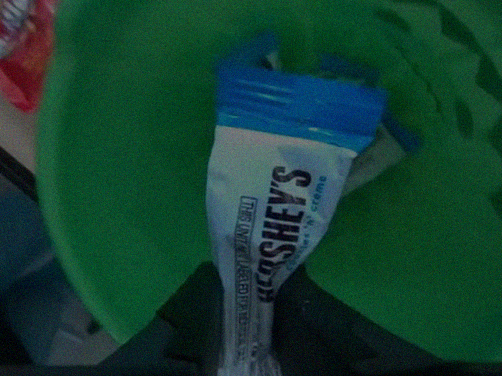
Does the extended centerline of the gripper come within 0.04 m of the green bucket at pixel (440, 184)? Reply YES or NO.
NO
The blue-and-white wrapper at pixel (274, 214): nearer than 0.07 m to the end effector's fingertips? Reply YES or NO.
YES
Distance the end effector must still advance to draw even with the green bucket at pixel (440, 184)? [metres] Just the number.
0.062
